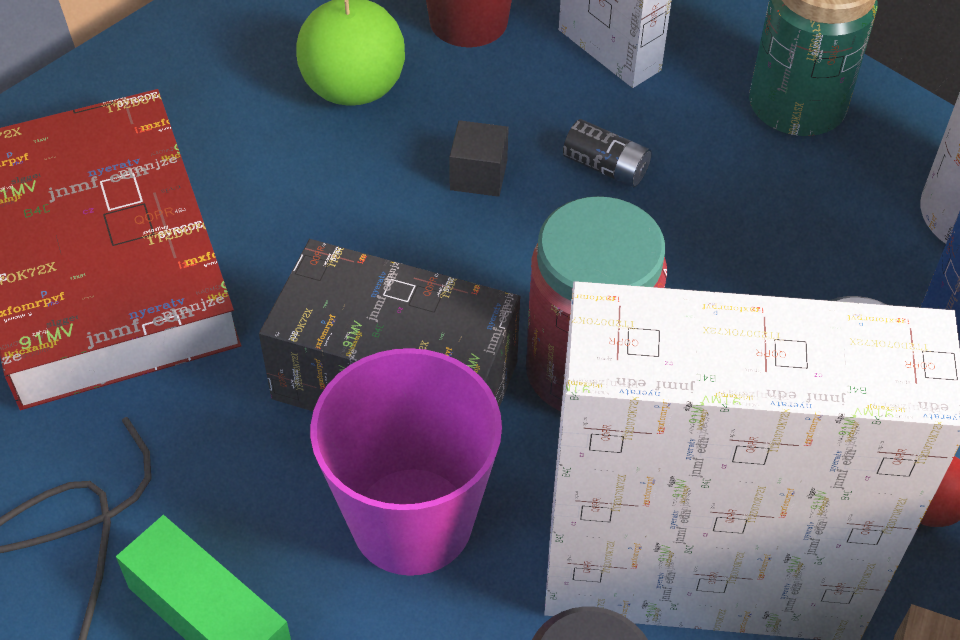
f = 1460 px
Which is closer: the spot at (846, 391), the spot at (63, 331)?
spot at (846, 391)
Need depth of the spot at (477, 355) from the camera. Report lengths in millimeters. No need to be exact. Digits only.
762
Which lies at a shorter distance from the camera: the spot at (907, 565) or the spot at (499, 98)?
spot at (907, 565)
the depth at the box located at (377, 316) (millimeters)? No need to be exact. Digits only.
777
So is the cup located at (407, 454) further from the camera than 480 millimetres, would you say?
yes
